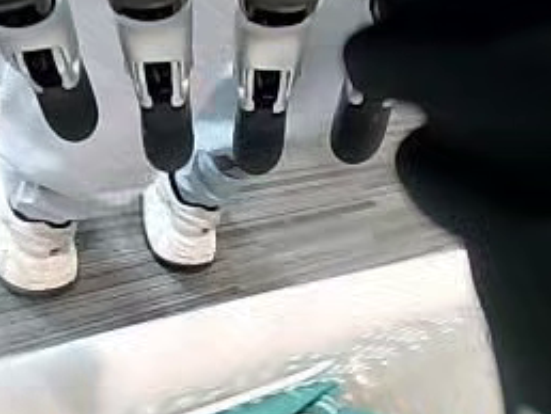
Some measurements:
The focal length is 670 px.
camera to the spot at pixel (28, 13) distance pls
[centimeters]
around 12.8 cm
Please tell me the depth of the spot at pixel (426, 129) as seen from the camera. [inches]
around 2.5 in
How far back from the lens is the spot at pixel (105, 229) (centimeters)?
around 79.2 cm
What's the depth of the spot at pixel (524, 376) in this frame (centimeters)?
around 6.3 cm
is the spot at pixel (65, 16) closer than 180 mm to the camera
yes
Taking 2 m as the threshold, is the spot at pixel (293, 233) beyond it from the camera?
no
